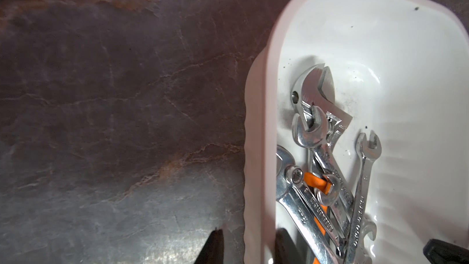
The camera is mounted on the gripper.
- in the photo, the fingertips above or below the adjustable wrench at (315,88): Below
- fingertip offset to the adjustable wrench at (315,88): Right: 5.3 cm, then up: 4.5 cm, then forward: 8.7 cm
